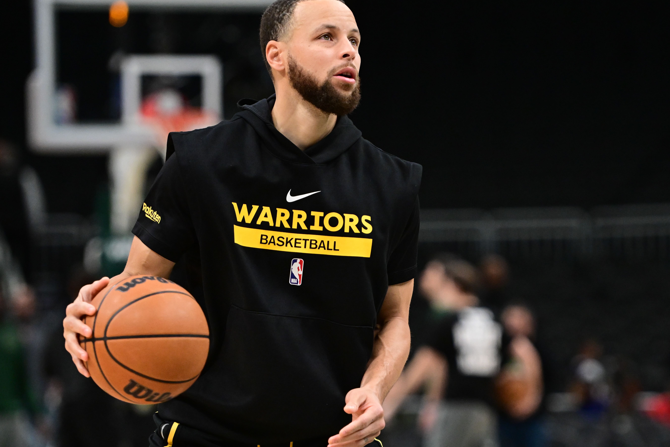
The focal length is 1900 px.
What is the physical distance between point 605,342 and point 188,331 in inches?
915

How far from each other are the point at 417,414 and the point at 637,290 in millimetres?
8712

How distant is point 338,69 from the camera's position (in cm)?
583

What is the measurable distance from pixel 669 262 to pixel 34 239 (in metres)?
10.0

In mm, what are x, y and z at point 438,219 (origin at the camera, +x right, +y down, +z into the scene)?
(1884, -77, 34458)

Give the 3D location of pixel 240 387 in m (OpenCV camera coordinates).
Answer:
(-0.28, 0.48, 5.57)

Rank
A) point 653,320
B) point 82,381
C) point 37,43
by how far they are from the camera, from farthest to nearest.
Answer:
point 653,320, point 37,43, point 82,381

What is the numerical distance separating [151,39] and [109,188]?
8.96 feet

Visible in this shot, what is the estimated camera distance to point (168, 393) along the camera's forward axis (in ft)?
18.0

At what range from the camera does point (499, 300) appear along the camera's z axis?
18.0 meters

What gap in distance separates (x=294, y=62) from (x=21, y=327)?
1373cm

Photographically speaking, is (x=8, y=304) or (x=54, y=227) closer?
(x=8, y=304)

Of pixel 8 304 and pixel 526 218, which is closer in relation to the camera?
pixel 8 304

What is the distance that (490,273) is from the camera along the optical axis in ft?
58.9

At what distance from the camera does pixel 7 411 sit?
16.4 meters

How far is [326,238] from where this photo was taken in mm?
5742

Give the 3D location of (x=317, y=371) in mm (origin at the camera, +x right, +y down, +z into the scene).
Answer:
(-51, 436, 5581)

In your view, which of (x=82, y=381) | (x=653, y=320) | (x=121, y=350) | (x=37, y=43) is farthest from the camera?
(x=653, y=320)

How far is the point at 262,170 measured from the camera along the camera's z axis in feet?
19.1

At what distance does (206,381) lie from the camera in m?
5.72

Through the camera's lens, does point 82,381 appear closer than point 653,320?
Yes

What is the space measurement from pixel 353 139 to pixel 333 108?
0.23m

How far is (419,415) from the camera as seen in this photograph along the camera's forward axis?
21819 mm
